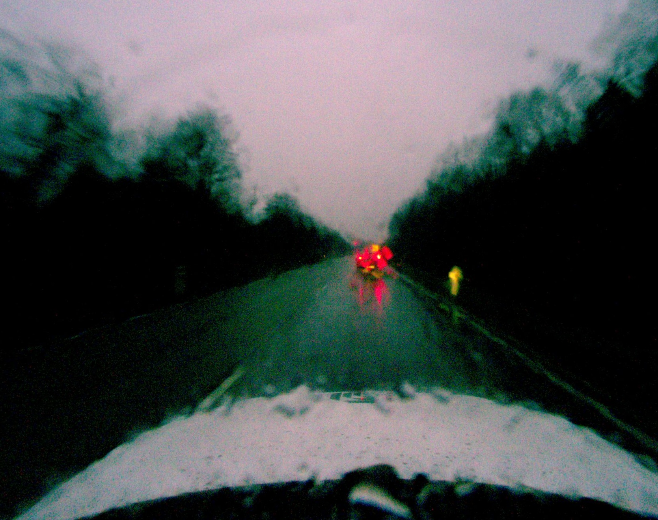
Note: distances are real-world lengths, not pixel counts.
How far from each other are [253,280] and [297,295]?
739 centimetres

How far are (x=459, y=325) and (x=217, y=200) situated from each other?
20665mm

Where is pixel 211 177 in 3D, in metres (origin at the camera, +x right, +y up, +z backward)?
(-10.54, 7.37, -35.36)

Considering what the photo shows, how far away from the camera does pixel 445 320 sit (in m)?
12.7

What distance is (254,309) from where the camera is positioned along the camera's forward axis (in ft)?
34.1

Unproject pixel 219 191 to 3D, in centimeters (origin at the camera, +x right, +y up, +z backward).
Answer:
(-880, 553, -3162)

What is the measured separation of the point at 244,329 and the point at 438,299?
612cm

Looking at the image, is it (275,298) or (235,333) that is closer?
(235,333)

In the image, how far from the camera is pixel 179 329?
799 cm

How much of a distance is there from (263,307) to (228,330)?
3.18 meters

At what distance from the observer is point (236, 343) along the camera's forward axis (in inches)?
254

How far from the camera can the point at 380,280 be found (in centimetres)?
2263

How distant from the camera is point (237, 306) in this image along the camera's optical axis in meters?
11.0

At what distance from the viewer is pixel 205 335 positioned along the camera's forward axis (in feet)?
23.4

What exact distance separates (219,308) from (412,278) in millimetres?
11571

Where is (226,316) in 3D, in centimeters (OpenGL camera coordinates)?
(-234, -128, -908)

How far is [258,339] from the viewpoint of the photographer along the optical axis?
6.90 m

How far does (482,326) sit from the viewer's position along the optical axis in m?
7.40

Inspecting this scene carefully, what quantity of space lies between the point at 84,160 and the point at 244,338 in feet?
45.1
